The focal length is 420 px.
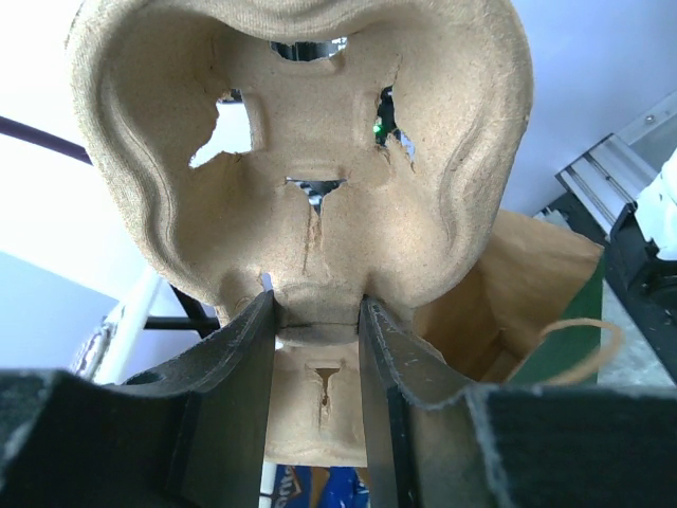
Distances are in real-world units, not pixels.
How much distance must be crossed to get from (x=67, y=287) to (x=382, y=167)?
81.0 centimetres

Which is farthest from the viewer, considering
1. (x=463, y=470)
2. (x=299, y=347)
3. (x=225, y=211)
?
(x=299, y=347)

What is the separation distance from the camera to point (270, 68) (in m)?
0.117

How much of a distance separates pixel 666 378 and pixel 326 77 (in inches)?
19.15

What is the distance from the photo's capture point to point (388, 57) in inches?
4.49

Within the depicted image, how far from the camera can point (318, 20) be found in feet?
0.286

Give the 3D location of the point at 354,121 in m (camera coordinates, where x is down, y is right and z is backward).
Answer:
(-0.043, 0.006, -0.130)

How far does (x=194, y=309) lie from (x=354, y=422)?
52.8 cm

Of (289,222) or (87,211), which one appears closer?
(289,222)

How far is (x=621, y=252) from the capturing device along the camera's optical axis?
37.7 centimetres

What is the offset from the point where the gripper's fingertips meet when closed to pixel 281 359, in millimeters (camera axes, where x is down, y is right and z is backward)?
(22, -16, -12)

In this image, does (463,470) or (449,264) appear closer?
(463,470)

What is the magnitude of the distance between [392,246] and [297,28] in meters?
0.073

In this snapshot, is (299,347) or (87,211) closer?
(299,347)

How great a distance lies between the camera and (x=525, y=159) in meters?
0.639

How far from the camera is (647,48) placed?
20.88 inches

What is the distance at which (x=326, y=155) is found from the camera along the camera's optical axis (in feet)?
0.450

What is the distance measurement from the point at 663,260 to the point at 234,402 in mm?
376

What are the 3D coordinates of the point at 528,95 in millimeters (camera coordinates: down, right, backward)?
(-36, 43, -92)

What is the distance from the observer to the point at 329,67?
118 mm

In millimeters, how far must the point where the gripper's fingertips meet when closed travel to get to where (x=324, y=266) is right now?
20

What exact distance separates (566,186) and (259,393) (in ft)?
2.159

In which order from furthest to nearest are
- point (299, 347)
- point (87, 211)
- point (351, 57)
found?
point (87, 211), point (299, 347), point (351, 57)

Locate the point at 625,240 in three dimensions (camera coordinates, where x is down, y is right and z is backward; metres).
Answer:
(-0.014, 0.262, -0.371)

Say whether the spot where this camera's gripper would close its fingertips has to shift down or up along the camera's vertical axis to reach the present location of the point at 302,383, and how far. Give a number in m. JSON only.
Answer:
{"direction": "down", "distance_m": 0.032}

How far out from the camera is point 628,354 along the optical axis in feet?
1.494

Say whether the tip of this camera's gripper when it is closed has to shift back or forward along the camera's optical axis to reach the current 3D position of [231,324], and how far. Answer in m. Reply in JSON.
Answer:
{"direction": "back", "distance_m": 0.038}
